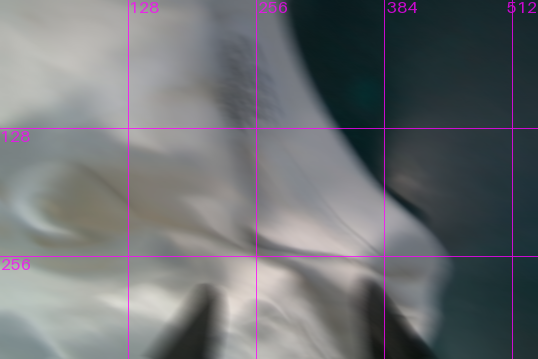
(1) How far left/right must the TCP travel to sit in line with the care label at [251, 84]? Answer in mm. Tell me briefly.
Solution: About 7 mm left.
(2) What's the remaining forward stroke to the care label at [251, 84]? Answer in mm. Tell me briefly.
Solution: Roughly 8 mm ahead of the tips.
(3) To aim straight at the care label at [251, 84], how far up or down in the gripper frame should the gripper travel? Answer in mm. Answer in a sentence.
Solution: It's 76 mm up.
